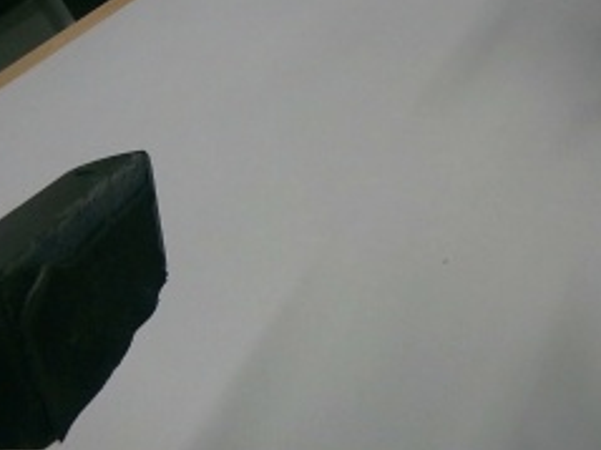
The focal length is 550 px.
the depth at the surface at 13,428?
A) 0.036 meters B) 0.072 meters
B
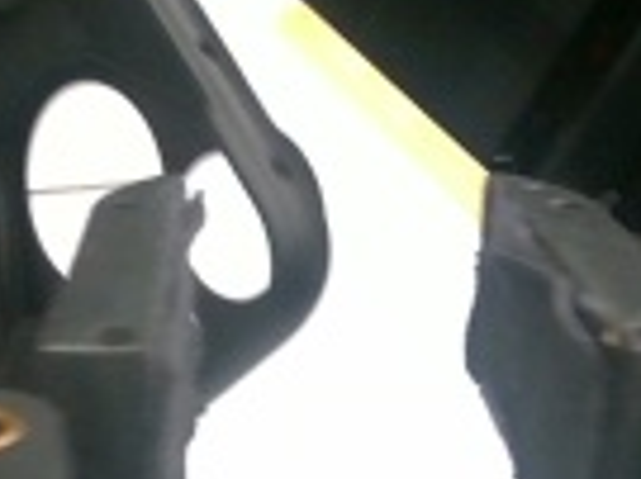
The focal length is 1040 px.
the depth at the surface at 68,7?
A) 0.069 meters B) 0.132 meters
B
